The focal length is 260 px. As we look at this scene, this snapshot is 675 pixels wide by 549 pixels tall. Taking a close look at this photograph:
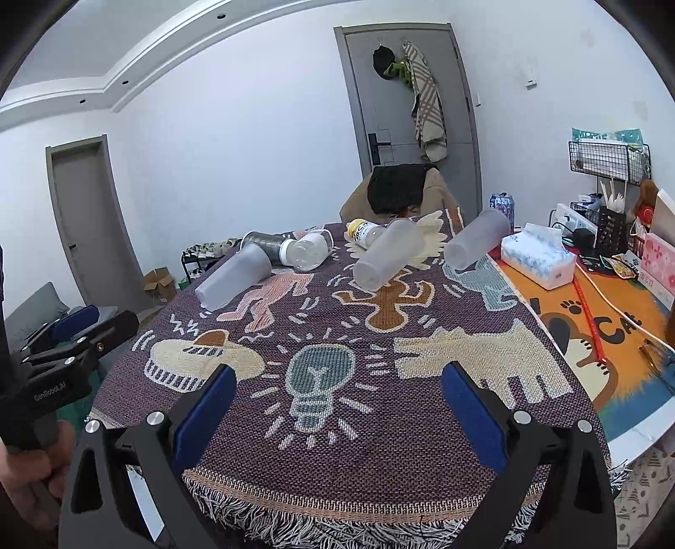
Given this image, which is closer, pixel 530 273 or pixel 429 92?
pixel 530 273

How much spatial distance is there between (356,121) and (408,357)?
1801mm

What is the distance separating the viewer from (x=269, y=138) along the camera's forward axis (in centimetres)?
168.3

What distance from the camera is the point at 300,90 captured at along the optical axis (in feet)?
4.85

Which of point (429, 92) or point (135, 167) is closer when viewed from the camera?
point (429, 92)

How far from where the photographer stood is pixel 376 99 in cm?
145.4

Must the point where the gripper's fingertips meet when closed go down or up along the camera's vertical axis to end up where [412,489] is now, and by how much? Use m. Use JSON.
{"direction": "down", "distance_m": 0.115}

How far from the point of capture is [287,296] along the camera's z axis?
461 mm

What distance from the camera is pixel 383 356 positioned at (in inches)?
11.30

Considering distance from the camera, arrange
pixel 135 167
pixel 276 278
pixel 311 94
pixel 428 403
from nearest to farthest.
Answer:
pixel 428 403, pixel 276 278, pixel 311 94, pixel 135 167

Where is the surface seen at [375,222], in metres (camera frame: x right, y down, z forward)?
(0.179, -0.313, 1.183)

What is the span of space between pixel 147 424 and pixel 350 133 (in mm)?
1942

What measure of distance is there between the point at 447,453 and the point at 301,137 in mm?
1984

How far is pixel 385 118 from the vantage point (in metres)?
1.52

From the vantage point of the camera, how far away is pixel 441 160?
5.029 ft

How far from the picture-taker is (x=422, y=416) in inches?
8.11

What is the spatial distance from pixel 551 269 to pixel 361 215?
0.97 metres

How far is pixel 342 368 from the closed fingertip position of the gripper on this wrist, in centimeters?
16.2

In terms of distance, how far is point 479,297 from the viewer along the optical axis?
0.35m

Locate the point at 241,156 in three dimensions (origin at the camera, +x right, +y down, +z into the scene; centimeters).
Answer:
(-76.4, -105.3, 176.8)

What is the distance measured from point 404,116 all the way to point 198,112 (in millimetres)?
1671

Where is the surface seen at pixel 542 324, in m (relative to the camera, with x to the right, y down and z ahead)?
(0.264, 0.046, 0.254)

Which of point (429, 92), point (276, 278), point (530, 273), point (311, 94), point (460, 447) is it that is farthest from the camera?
point (311, 94)

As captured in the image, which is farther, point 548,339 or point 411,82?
point 411,82

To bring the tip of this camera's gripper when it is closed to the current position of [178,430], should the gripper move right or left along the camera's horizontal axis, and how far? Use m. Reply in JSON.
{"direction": "left", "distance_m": 0.051}

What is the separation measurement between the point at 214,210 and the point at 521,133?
7.535ft

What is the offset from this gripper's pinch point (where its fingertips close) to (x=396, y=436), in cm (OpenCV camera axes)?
(5.0, 9.1, 6.4)
